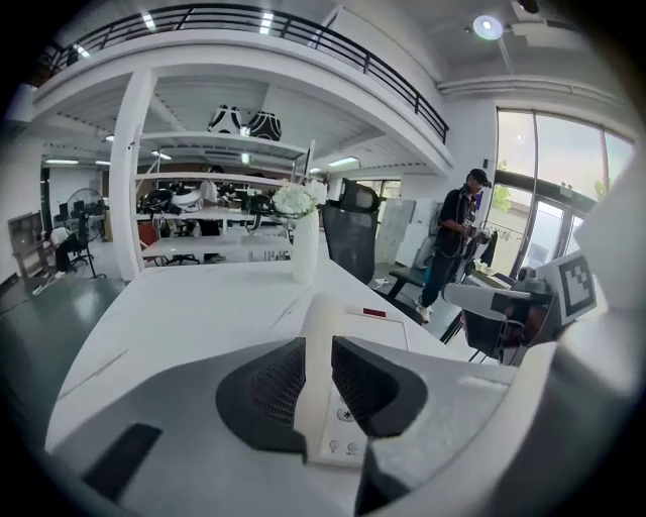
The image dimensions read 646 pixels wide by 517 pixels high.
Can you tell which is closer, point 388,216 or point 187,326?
point 187,326

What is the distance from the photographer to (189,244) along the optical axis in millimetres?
1562

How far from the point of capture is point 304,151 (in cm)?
149.1

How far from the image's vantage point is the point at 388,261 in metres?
3.764

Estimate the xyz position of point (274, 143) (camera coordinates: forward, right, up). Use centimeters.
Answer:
(133.2, -48.3, 120.9)

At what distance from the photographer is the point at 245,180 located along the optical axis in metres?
1.349

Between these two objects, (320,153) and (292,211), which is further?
(320,153)

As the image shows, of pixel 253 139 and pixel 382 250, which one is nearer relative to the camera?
pixel 253 139

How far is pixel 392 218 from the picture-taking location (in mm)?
3563

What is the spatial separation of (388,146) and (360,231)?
3080mm

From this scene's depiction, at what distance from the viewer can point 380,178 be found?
4141 millimetres

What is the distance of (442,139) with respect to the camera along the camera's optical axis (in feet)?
7.606

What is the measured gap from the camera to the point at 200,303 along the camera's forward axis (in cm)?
28.0

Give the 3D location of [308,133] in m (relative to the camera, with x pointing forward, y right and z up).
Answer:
(2.755, -0.260, 2.733)

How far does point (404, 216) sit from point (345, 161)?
76.84 inches

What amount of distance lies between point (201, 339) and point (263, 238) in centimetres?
214.5

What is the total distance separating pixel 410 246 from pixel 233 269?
3659 millimetres
